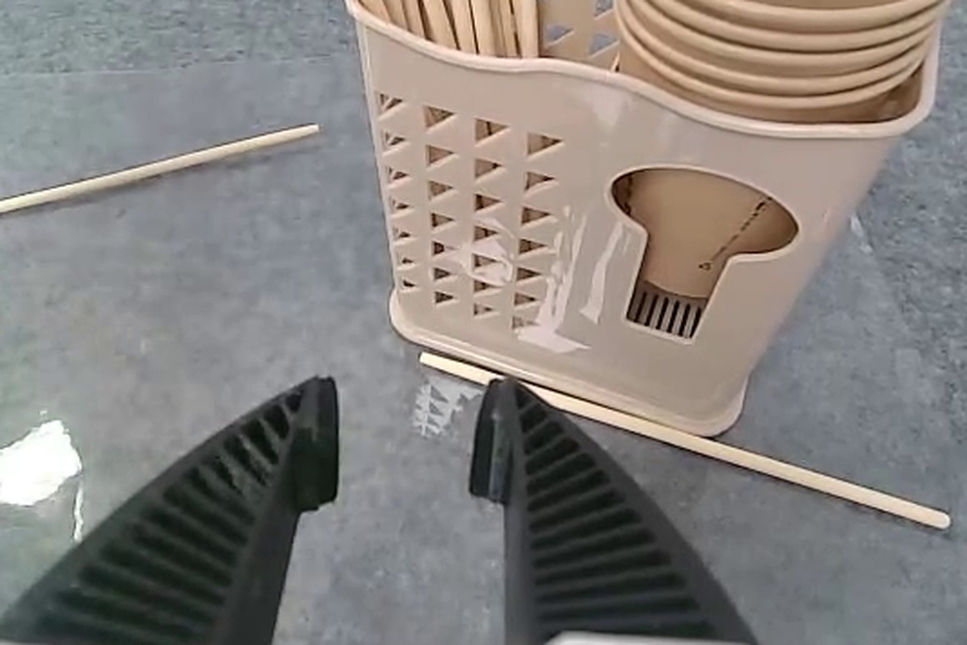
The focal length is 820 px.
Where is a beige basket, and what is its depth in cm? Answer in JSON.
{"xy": [502, 154], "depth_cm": 23.3}
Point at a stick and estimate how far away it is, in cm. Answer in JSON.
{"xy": [189, 160], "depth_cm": 40.5}
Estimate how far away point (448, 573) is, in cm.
28.1
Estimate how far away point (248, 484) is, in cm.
10.5
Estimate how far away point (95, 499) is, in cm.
30.5
